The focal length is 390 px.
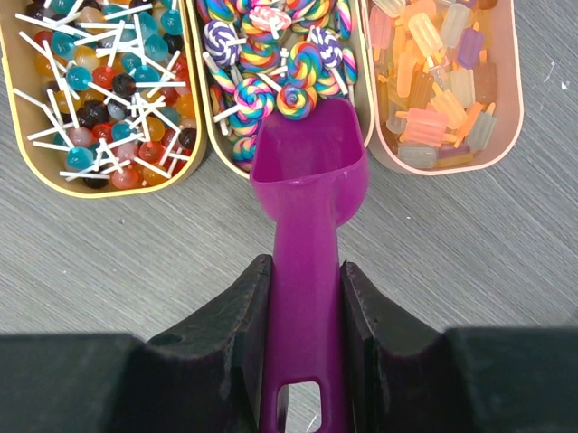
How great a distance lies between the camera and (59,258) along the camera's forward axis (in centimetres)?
27.8

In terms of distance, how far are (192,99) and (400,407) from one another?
9.37 inches

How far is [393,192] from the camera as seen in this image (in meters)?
0.290

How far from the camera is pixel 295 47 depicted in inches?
8.42

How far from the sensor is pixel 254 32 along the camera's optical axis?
0.717 feet

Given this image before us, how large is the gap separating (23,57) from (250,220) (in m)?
0.165

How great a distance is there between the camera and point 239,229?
284 millimetres

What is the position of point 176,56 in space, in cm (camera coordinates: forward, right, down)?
(25.1, -7.0, -10.1)

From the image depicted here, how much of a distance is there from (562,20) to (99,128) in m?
0.346

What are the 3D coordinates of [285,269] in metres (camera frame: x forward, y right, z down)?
(0.123, -0.001, 0.017)

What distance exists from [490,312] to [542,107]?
168 mm

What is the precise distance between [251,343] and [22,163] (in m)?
0.261

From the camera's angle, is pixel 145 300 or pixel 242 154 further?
pixel 145 300

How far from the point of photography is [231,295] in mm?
106

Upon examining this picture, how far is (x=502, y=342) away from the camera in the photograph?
0.107ft

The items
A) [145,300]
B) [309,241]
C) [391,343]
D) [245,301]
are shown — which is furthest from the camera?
[145,300]

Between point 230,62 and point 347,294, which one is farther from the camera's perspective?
point 230,62

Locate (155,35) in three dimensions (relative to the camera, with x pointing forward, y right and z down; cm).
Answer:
(24.7, -8.2, -11.1)

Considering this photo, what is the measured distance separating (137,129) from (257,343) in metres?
0.202

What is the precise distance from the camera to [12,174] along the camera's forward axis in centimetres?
27.1

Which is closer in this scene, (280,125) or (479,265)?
(280,125)

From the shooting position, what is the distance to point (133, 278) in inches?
11.11

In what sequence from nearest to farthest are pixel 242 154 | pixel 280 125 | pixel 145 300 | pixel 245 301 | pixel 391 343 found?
pixel 391 343 → pixel 245 301 → pixel 280 125 → pixel 242 154 → pixel 145 300
